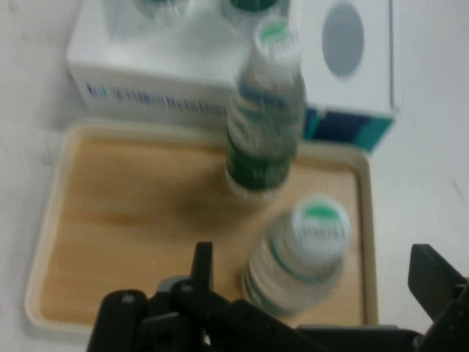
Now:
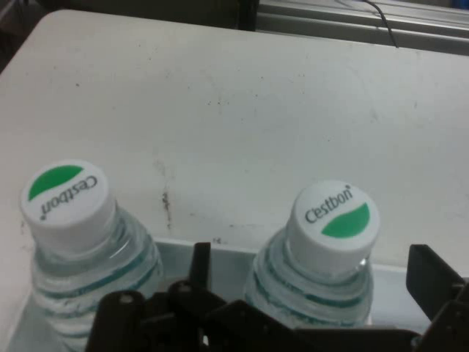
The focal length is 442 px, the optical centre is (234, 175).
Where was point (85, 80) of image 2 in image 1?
out of view
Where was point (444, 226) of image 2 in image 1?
out of view
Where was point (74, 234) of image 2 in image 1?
out of view
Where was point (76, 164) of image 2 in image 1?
out of view
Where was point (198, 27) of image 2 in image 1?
out of view
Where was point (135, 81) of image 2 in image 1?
out of view
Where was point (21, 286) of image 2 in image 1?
out of view
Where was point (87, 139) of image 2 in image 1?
out of view
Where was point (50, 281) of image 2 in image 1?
out of view
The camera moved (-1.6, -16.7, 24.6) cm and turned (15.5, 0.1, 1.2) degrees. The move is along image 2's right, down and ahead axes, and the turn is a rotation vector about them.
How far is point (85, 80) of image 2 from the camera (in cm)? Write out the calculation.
Match in image 1: out of view, so can't triangulate
Estimated depth: about 48.7 cm
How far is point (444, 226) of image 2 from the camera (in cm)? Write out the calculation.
Match in image 1: out of view, so can't triangulate
Estimated depth: about 38.6 cm
